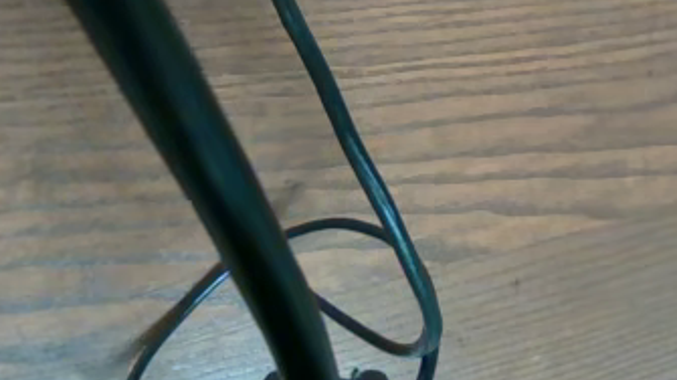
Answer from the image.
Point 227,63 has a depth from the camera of 27.8 cm.
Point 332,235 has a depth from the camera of 28.5 cm.
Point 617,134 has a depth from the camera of 33.0 cm.
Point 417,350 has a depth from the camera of 29.2 cm.
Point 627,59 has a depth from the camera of 33.5 cm.
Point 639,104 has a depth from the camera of 33.5 cm.
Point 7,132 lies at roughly 25.2 cm from the camera.
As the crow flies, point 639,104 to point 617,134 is 2.2 cm.
